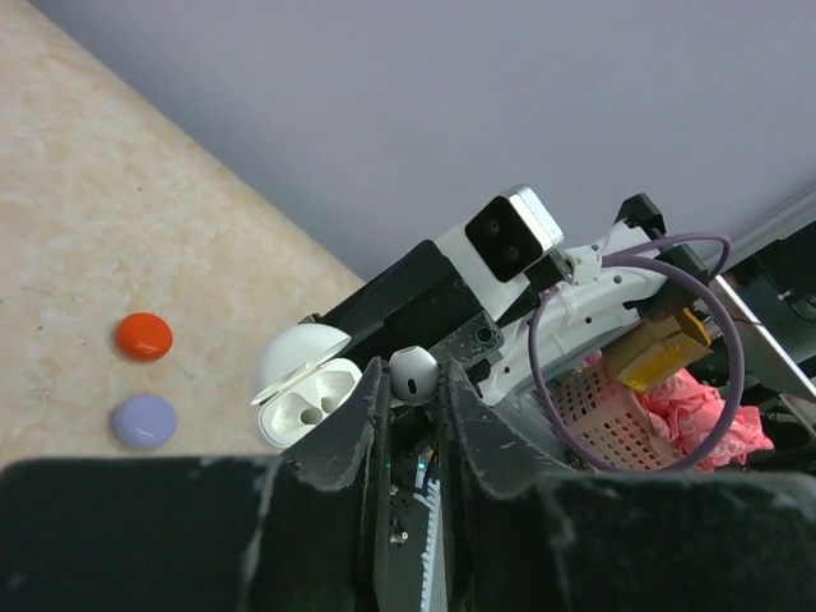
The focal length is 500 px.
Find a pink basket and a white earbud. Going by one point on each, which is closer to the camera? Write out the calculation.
Pink basket: at (602, 413), depth: about 92.2 cm
White earbud: at (415, 369), depth: about 13.7 cm
Comparison: 13.7 < 92.2
Answer: white earbud
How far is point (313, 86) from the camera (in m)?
0.72
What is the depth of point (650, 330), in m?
0.84
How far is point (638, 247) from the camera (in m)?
0.43
